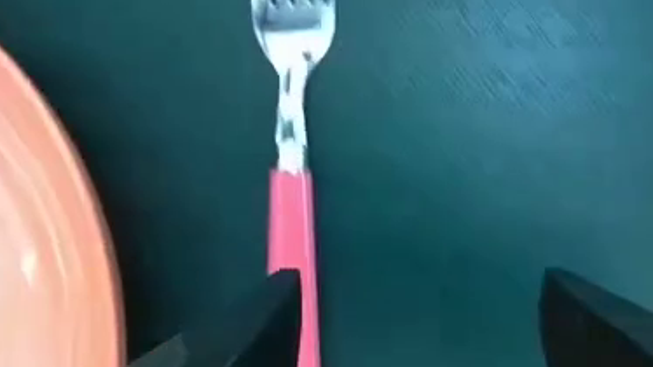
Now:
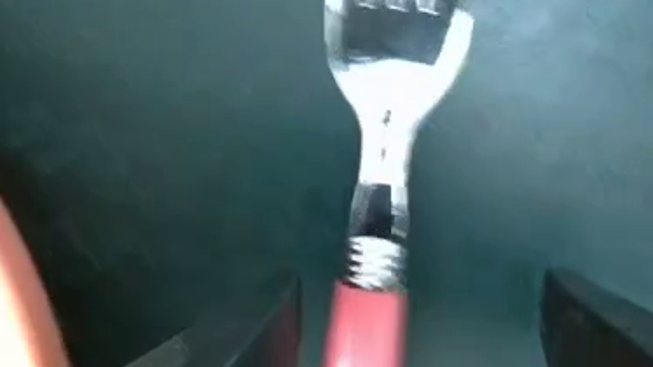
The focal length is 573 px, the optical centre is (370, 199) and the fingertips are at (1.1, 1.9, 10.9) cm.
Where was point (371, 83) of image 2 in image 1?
[282, 44]
